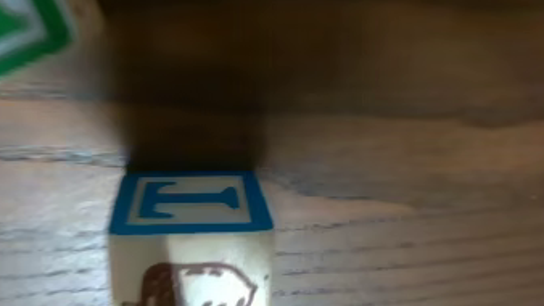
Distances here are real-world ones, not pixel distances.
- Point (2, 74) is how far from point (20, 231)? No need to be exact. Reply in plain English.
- Measured point to point, point (20, 231) and point (2, 74) are 0.05 m apart.
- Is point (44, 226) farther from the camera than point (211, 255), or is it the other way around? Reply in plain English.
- Given point (44, 226) and point (211, 255), the farther one from the lens is point (44, 226).
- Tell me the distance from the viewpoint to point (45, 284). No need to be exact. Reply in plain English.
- Measured from the camera, point (45, 284) is 0.12 m away.
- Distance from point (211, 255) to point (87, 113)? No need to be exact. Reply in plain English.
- Straight-line distance, point (87, 113) to point (211, 255): 0.04 m.
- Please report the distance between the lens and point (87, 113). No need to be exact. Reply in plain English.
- The scene depth at point (87, 113) is 0.11 m.
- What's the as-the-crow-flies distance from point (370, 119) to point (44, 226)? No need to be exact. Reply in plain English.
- The estimated distance from point (44, 226) to point (370, 119) is 0.08 m.
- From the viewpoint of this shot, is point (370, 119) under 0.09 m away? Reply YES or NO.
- NO.
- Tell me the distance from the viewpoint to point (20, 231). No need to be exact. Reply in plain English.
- Measured from the camera, point (20, 231) is 0.12 m away.
